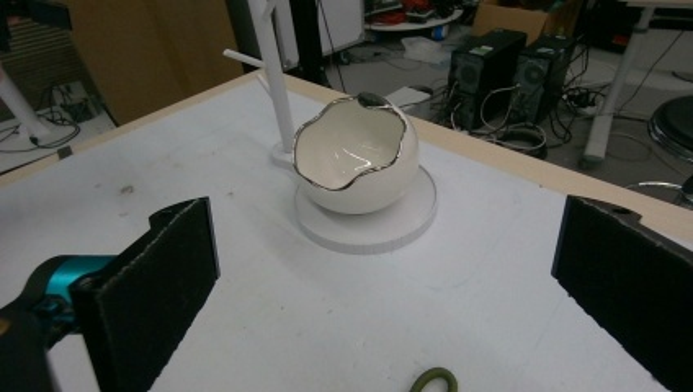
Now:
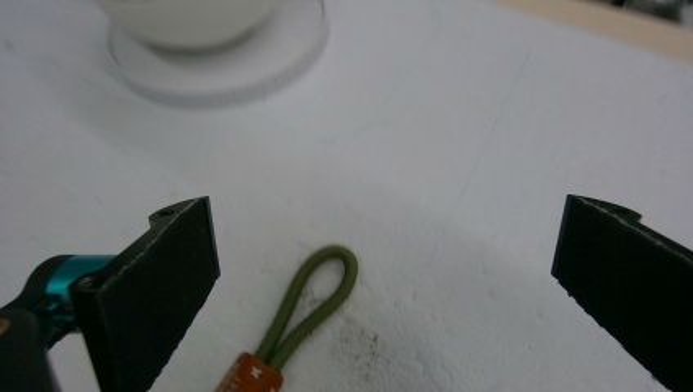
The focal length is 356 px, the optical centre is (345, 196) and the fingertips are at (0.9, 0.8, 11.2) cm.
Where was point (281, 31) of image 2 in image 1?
[407, 205]
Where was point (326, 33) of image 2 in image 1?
[436, 209]
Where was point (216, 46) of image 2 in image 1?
[365, 213]
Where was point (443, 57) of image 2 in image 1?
[523, 235]
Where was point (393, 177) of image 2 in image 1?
[483, 323]
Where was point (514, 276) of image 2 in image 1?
out of view
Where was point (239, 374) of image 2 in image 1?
out of view
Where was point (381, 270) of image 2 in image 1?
out of view
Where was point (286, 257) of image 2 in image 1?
[406, 371]
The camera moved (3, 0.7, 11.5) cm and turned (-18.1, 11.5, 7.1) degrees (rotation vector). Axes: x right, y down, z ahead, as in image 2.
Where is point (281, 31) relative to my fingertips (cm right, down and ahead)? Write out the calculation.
Match in image 1: (407, 205)
Lens distortion: small
Without the rotation = (407, 205) rotated by (18.1, -11.5, -7.1) degrees = (329, 87)
Shift in y = 87 - 31 = 56 px
Pixels from centre = 87 - 196 = -109 px
Depth = (focal length * move down - pixels from centre * move ahead) / shift = (356 * 0.7 - (-109) * 11.5) / 56 = (249.2 - (-1253.5)) / 56 = 1502.7 / 56 = 26.8 cm
Right of the camera = (x - centre x) * depth / focal length = (281 - 345) * 26.8 / 356 = -4.8 cm
Down from the camera = (y - centre y) * depth / focal length = (31 - 196) * 26.8 / 356 = -12.4 cm
Offset = (right, down, depth) - fingertips = (-4.8, -12.4, 26.8) - (0.9, 0.8, 11.2) = (-5.7, -13.2, 15.6) cm
Is that point where the fingertips would close? no
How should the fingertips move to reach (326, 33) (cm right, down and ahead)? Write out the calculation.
Match in image 1: (436, 209)
Lens distortion: small
Without the rotation = (436, 209) rotated by (18.1, -11.5, -7.1) degrees = (358, 88)
Shift in y = 88 - 33 = 55 px
Pixels from centre = 88 - 196 = -108 px
Depth = (focal length * move down - pixels from centre * move ahead) / shift = (356 * 0.7 - (-108) * 11.5) / 55 = (249.2 - (-1242)) / 55 = 1491.2 / 55 = 27.1 cm
Right of the camera = (x - centre x) * depth / focal length = (326 - 345) * 27.1 / 356 = -1.4 cm
Down from the camera = (y - centre y) * depth / focal length = (33 - 196) * 27.1 / 356 = -12.4 cm
Offset = (right, down, depth) - fingertips = (-1.4, -12.4, 27.1) - (0.9, 0.8, 11.2) = (-2.3, -13.2, 15.9) cm
Is that point where the fingertips would close? no
